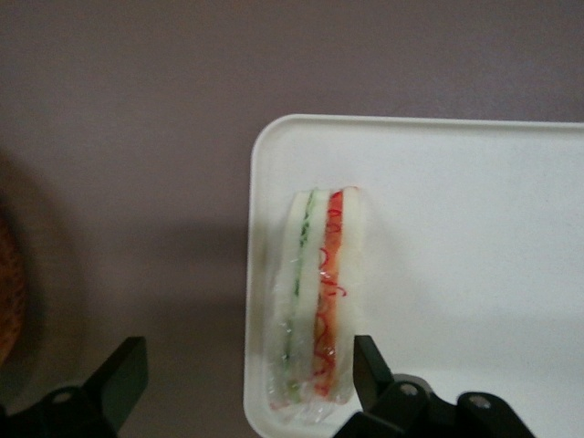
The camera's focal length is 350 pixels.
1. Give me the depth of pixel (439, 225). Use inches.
10.4 inches
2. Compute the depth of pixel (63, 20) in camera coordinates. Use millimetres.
294 millimetres
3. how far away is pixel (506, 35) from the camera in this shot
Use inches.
9.6 inches
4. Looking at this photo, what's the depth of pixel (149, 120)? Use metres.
0.294 metres
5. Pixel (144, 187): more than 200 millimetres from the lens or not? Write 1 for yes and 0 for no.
1
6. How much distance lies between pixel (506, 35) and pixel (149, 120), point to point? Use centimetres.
27.7 centimetres
